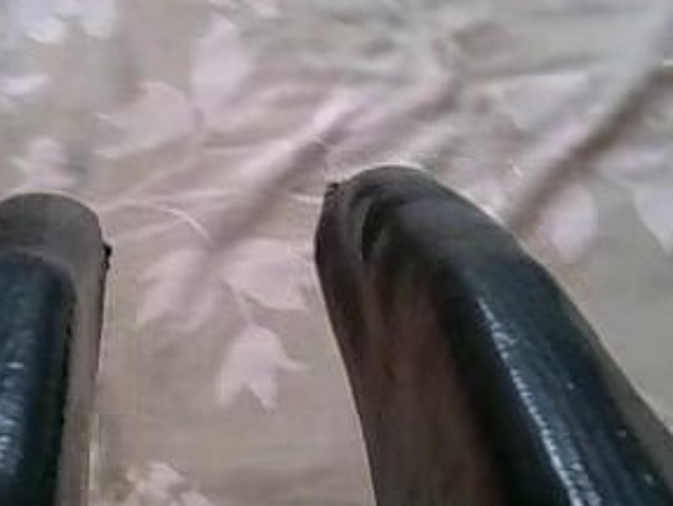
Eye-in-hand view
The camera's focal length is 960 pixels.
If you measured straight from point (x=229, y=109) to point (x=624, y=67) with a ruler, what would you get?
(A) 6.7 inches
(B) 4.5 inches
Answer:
A
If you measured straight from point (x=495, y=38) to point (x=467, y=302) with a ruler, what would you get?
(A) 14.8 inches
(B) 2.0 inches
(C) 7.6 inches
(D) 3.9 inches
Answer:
A
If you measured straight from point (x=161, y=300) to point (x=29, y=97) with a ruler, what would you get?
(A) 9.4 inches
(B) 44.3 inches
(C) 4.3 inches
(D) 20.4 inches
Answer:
C
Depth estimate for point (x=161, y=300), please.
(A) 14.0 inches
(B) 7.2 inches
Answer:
A
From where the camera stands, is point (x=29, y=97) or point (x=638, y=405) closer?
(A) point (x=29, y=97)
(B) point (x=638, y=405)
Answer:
B
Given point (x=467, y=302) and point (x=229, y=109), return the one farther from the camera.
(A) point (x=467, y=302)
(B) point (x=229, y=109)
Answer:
B
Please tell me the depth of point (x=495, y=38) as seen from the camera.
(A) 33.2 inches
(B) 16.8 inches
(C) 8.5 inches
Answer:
B
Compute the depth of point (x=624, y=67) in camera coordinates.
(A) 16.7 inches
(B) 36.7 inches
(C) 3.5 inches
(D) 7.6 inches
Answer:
A
